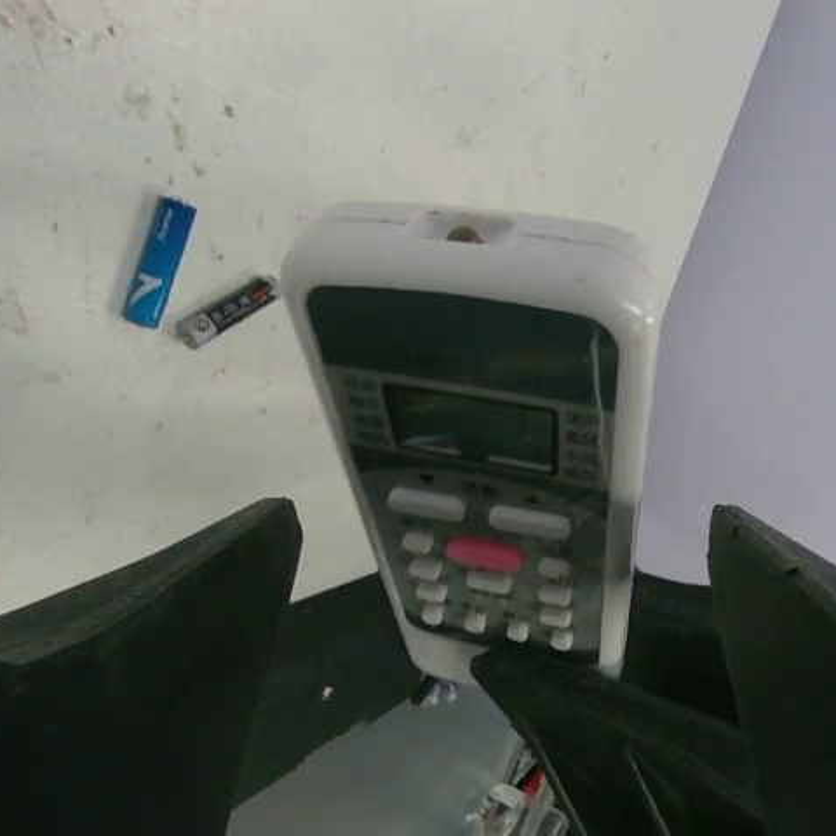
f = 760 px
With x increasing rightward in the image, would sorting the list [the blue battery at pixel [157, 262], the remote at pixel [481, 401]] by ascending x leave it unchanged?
yes

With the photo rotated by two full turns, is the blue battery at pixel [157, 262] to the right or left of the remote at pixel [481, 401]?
left

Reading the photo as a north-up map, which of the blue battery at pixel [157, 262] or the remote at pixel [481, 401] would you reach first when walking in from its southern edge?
the remote

